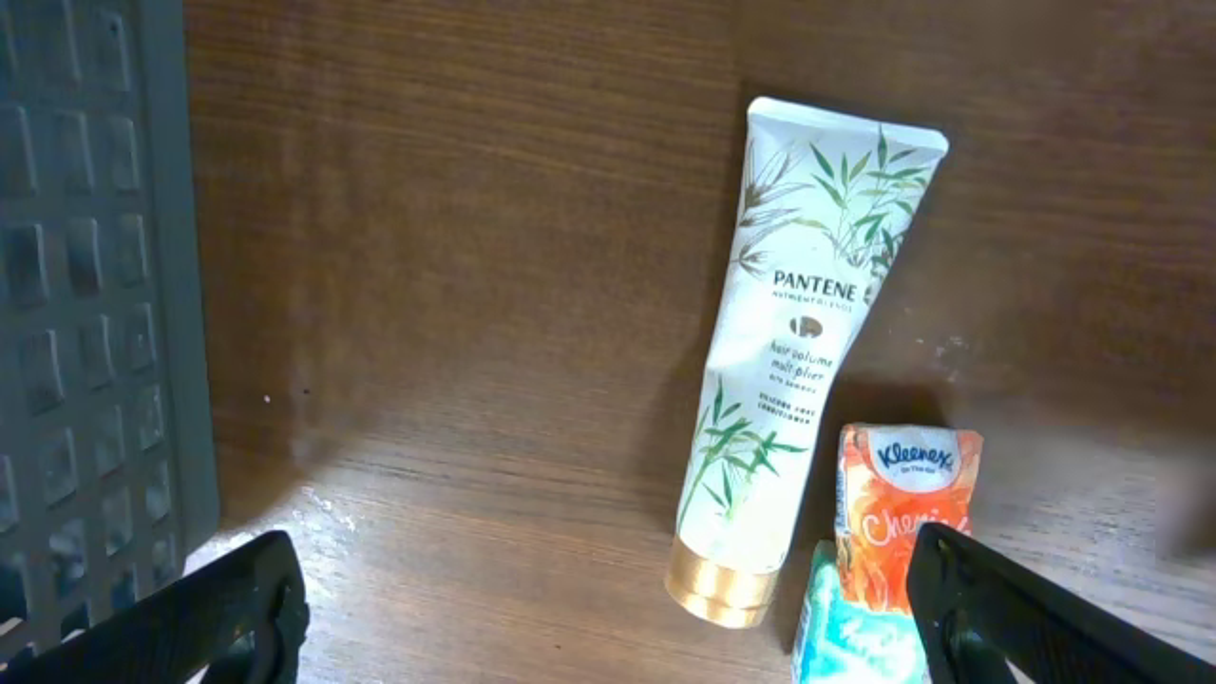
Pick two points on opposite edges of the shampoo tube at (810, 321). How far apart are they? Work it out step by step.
True size ≈ 21.3 cm
Edge pixels: (752, 626), (850, 117)
Size in pixels = sqrt((850 - 752)^2 + (626 - 117)^2) = 518 px
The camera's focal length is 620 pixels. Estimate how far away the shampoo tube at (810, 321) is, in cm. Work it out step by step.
Distance from the camera = focal length * true size / size in pixels = 620 * 21.3 / 518 = 25.5 cm
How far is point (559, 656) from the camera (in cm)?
33.1
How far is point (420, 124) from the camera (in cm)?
27.1
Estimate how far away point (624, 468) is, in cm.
29.9
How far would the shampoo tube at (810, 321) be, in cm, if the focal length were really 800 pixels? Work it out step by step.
Distance from the camera = focal length * true size / size in pixels = 800 * 21.3 / 518 = 32.9 cm
